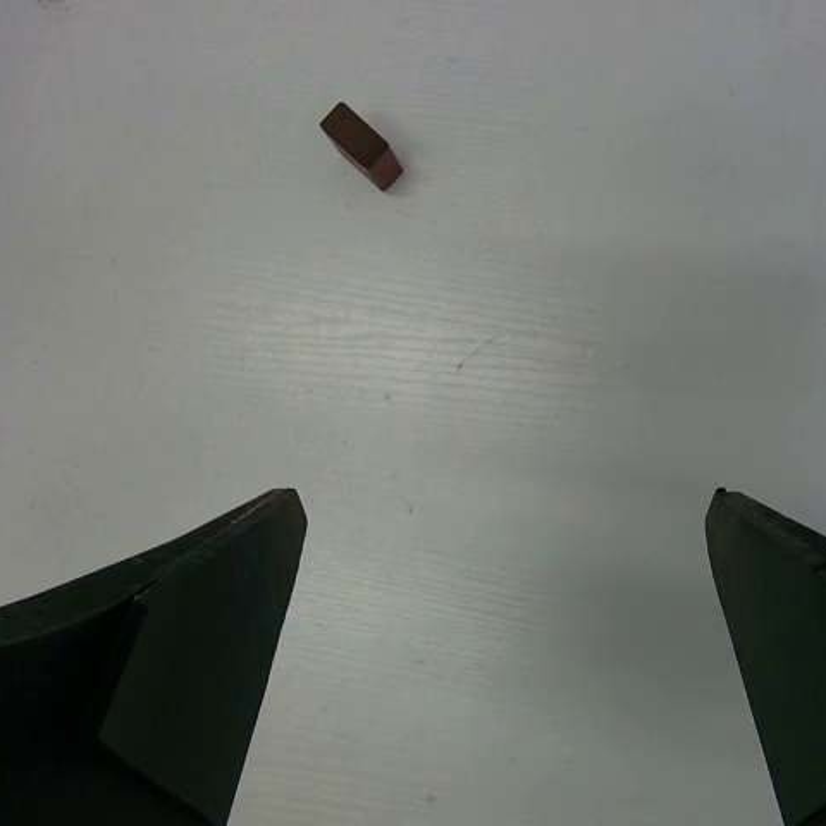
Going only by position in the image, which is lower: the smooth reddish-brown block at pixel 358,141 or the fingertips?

the fingertips

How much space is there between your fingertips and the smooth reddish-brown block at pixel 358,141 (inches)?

7.7 inches

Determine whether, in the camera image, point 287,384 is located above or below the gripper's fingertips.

above

